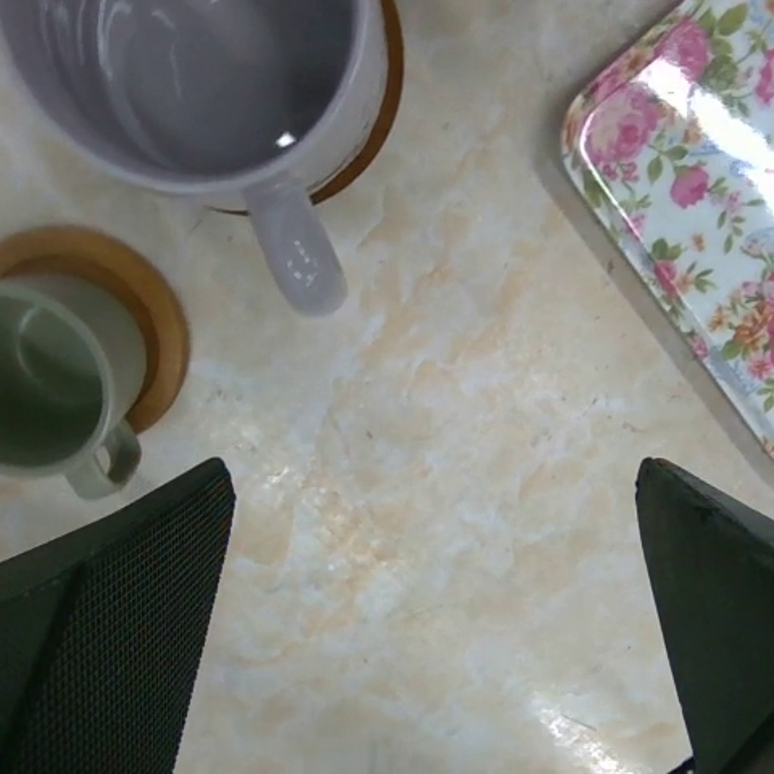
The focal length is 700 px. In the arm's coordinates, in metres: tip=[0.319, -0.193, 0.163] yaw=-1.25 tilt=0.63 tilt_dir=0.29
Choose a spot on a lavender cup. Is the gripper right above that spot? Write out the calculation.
Lavender cup: at (191, 81)
Going straight down, the gripper lands at: (426, 350)
Gap right in the picture ~ -0.085 m
Gap up in the picture ~ 0.102 m
Picture right, in the arm's axes = (cos(yaw), sin(yaw)) = (cos(-1.25), sin(-1.25)) = (0.315, -0.949)
Picture up, in the arm's axes = (-sin(yaw), cos(yaw)) = (0.949, 0.315)
Move = gap right * picture right + gap up * picture up = -0.085 * (0.315, -0.949) + 0.102 * (0.949, 0.315) = (0.070, 0.113) m
Goal = tip + move = (0.319, -0.193) + (0.070, 0.113) = (0.389, -0.080) m
Distance to move = sqrt(0.070**2 + 0.113**2) = 0.133 m
Lined up (within 0.02 m)? 0.133 >= 0.02, so no
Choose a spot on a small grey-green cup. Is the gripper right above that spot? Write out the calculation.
Small grey-green cup: at (16, 379)
Going straight down, the gripper lands at: (426, 350)
Gap right in the picture ~ -0.157 m
Gap up in the picture ~ -0.006 m
Picture right, in the arm's axes = (cos(yaw), sin(yaw)) = (cos(-1.25), sin(-1.25)) = (0.315, -0.949)
Picture up, in the arm's axes = (-sin(yaw), cos(yaw)) = (0.949, 0.315)
Move = gap right * picture right + gap up * picture up = -0.157 * (0.315, -0.949) + (-0.006) * (0.949, 0.315) = (-0.055, 0.147) m
Goal = tip + move = (0.319, -0.193) + (-0.055, 0.147) = (0.264, -0.046) m
Distance to move = sqrt((-0.055)**2 + 0.147**2) = 0.157 m
Lined up (within 0.02 m)? 0.157 >= 0.02, so no
